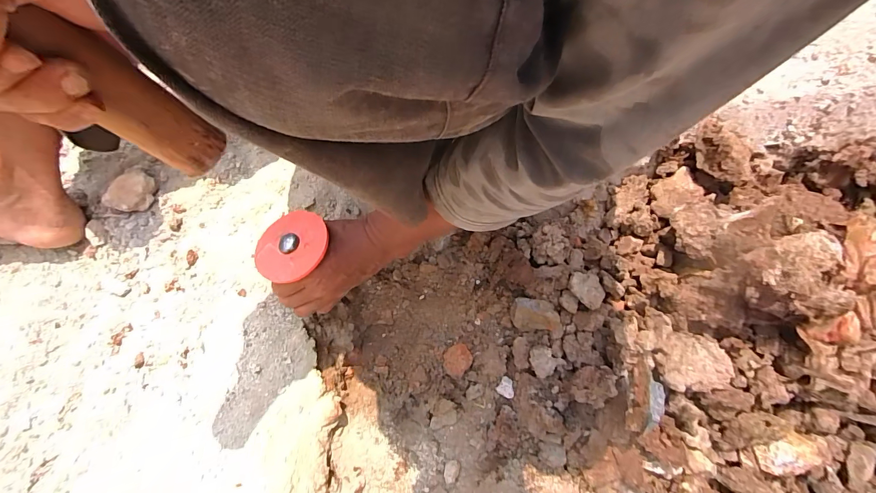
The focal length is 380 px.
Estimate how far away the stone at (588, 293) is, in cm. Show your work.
Edges: (590, 272), (590, 309)
True span ≈ 4.6 cm
Apparent span = 309 - 272 = 37 px
Distance = focal length * true span / apparent span = 380 * 4.6 / 37 = 47.2 cm
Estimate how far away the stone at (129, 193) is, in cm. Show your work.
Edges: (101, 198), (154, 199)
True span ≈ 6.6 cm
Apparent span = sqrt((154 - 101)^2 + (199 - 198)^2) = 53 px
Distance = focal length * true span / apparent span = 380 * 6.6 / 53 = 47.3 cm
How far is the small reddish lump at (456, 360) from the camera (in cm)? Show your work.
Edges: (457, 343), (457, 378)
True span ≈ 4.7 cm
Apparent span = 378 - 343 = 35 px
Distance = focal length * true span / apparent span = 380 * 4.7 / 35 = 51.0 cm
